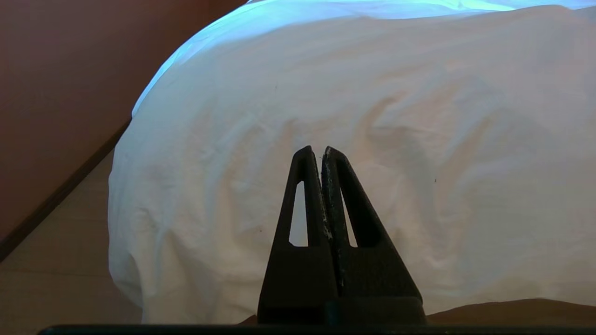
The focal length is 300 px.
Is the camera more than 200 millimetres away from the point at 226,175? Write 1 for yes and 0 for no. 1
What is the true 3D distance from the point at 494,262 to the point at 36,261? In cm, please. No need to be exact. 115 centimetres
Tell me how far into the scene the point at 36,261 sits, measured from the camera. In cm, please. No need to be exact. 88 centimetres
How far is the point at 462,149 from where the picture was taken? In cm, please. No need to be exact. 34 centimetres
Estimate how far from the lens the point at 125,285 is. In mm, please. 413 millimetres
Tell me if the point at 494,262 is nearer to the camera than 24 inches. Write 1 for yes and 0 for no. 1
